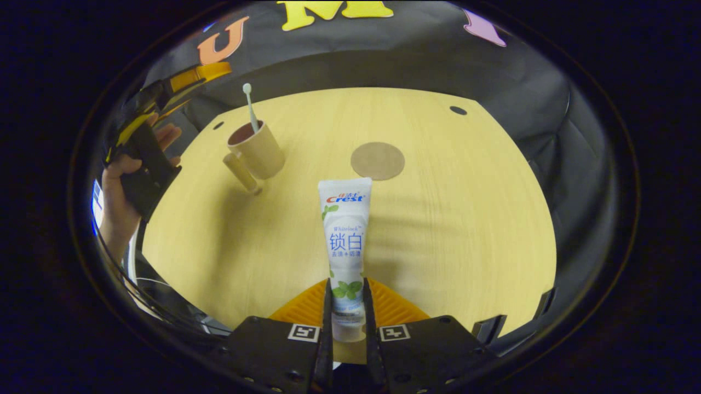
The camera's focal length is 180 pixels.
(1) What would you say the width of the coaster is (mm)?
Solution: 94 millimetres
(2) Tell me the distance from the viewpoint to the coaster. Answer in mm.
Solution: 301 millimetres
